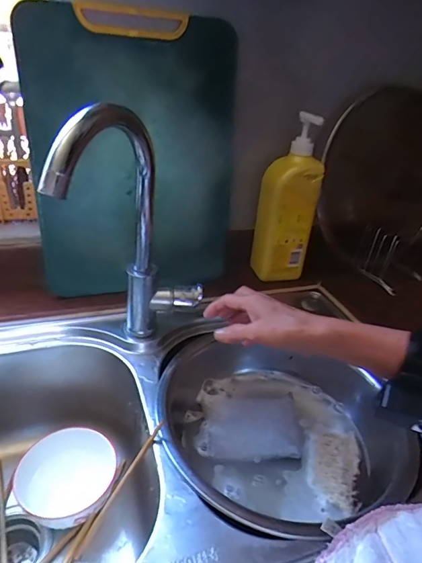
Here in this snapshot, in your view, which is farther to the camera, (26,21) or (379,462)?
(379,462)

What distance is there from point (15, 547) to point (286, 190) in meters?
0.652

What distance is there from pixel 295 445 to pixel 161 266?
13.80 inches

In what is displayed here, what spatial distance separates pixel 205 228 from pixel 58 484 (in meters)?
0.445

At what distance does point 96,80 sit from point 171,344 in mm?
391

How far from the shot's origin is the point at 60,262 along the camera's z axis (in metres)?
0.616

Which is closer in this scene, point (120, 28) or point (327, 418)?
point (120, 28)

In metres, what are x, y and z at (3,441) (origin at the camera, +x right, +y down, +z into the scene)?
(-0.321, 0.246, 0.603)

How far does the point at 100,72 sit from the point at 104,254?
0.872 ft

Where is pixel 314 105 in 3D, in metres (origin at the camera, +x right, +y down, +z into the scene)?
(0.211, -0.360, 0.797)

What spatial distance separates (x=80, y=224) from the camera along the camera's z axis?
1.964ft

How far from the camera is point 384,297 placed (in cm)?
77.1

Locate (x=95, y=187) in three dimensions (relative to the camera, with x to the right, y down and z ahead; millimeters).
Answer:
(-167, -137, 567)

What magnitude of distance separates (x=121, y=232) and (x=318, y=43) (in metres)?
0.394

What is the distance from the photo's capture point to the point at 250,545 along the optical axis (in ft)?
1.173

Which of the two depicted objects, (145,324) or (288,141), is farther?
(288,141)

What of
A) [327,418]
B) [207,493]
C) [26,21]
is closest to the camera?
[207,493]

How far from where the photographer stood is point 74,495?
530mm

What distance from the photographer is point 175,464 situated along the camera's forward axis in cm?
41.8

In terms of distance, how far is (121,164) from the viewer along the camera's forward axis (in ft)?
1.893

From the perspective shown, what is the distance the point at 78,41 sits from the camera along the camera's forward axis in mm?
510

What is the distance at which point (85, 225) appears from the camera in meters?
0.602

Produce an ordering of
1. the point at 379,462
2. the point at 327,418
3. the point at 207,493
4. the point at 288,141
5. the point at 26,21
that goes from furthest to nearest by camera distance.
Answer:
the point at 288,141 → the point at 327,418 → the point at 379,462 → the point at 26,21 → the point at 207,493
